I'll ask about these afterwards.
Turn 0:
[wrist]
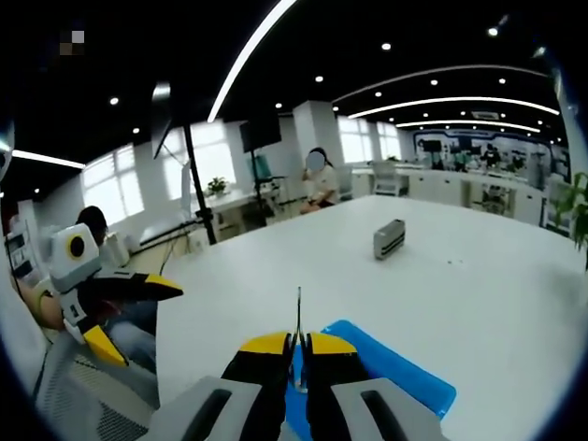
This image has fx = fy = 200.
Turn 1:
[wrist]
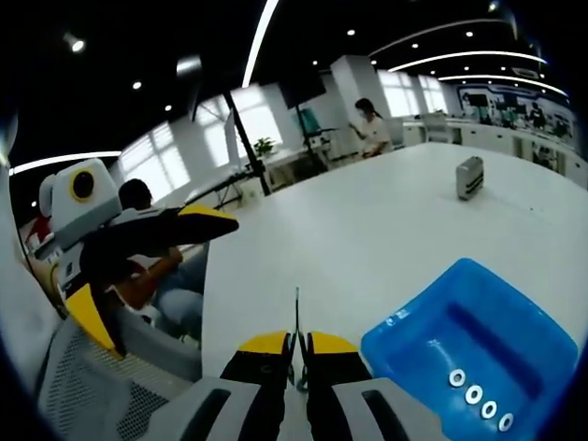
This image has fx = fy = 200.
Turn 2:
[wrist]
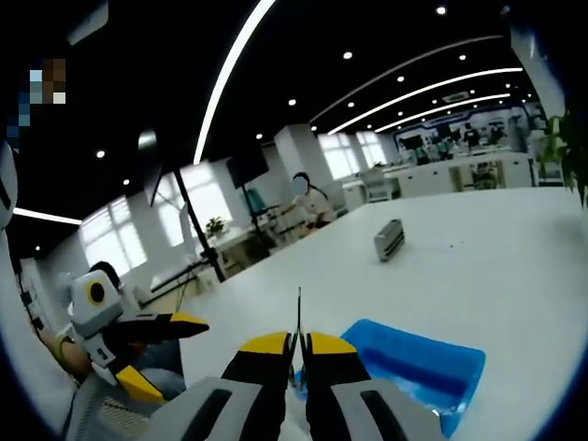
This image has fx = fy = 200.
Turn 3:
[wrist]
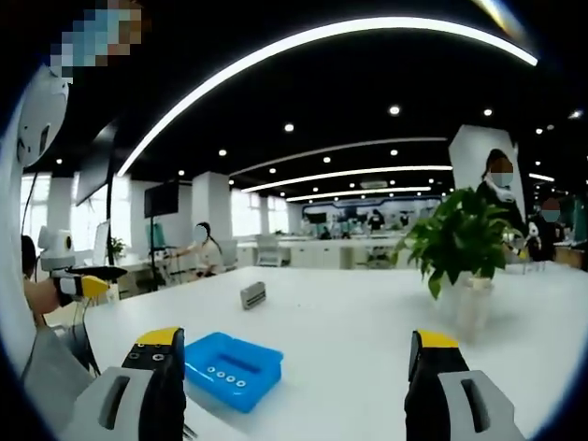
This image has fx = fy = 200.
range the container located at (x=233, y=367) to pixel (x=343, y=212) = 5.027 metres
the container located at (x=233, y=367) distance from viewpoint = 0.281 metres
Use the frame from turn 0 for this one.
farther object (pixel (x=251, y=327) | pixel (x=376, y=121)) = Pixel (x=376, y=121)
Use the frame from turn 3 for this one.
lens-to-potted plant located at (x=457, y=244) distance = 0.327 metres
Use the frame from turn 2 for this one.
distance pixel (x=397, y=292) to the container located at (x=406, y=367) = 0.165 metres
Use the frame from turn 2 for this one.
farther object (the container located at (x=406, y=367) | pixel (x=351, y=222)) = Pixel (x=351, y=222)
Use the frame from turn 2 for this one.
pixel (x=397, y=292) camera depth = 0.302 metres
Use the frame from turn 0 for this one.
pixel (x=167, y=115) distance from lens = 0.527 metres
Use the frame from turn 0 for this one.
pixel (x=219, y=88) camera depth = 2.685 metres
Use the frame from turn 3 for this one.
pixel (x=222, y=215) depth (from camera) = 4.373 metres
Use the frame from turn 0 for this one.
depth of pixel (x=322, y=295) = 0.337 metres
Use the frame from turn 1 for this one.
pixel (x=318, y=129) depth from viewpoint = 1.633 metres
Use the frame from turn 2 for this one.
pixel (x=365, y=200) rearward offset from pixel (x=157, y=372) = 2.639 metres
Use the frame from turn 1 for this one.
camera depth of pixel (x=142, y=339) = 0.134 metres
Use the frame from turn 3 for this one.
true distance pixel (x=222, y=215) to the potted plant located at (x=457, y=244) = 4.520 metres
